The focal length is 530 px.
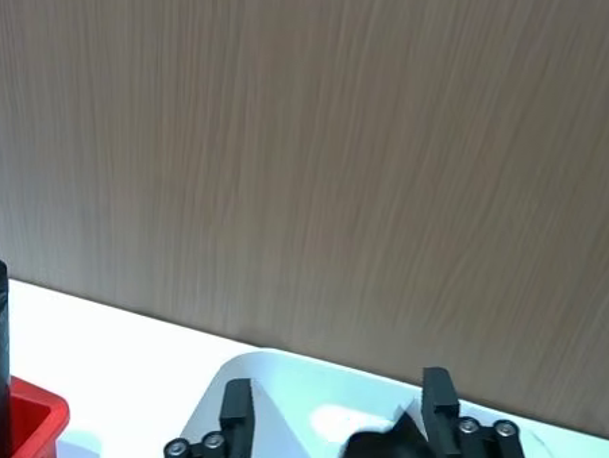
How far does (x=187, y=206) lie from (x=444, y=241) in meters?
0.202

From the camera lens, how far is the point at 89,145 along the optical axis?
421 millimetres

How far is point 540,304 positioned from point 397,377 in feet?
0.452

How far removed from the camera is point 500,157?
0.349 metres

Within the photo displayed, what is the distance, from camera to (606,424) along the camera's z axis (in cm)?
42.7

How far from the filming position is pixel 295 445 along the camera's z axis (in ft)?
1.091

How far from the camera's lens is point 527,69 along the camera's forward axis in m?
0.319

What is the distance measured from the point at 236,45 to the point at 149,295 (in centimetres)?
24.0

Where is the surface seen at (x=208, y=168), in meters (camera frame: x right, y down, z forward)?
(-0.072, -0.046, 0.406)

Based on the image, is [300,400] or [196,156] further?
[196,156]

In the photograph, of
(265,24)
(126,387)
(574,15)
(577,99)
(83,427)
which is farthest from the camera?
(126,387)

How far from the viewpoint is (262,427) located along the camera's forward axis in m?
0.330

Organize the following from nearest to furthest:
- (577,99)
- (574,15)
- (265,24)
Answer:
(574,15) → (577,99) → (265,24)

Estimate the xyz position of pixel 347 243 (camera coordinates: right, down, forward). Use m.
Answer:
(0.033, 0.011, 0.409)

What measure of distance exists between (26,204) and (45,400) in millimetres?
213

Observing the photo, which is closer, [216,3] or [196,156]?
[216,3]

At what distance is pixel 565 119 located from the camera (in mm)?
327

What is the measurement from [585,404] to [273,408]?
271 millimetres

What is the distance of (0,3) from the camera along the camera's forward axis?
0.383m

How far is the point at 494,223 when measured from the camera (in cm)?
37.1

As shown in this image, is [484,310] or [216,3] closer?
[216,3]

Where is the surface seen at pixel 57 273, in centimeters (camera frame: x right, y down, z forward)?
(-22.6, 4.1, 49.5)

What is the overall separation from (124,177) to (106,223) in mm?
51
